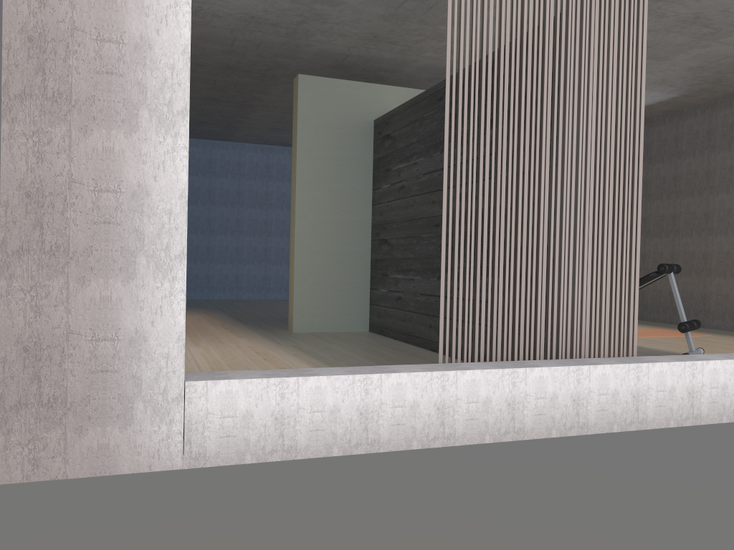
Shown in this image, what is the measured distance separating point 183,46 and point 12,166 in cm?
69

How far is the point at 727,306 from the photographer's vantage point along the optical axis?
7456 millimetres

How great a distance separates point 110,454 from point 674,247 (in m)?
7.80

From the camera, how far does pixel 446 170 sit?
9.18 feet

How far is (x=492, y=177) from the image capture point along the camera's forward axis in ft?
9.46

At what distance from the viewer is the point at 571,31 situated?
3.01m

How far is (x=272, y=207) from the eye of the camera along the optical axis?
11396 mm

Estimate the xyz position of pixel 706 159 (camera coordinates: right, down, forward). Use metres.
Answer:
(4.14, -1.41, 7.76)

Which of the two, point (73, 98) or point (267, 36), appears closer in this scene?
point (73, 98)

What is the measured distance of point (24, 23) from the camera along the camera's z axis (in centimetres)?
203

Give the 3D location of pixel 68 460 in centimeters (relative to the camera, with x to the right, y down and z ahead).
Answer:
(-99, 62, 211)

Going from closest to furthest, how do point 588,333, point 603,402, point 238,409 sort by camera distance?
point 238,409
point 603,402
point 588,333

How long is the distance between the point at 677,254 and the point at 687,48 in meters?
3.07

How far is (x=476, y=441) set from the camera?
265cm

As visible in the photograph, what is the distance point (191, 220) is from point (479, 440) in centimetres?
912

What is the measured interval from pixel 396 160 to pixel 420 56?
1244 millimetres

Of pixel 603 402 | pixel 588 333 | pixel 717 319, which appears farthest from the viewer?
pixel 717 319

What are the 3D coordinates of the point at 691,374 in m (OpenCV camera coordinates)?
(1.55, 0.47, 3.04)

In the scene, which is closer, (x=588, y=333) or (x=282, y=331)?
(x=588, y=333)

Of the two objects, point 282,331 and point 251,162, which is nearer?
point 282,331

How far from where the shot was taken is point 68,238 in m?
2.09

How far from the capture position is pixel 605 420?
2.87 m

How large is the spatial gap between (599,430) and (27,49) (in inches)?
106
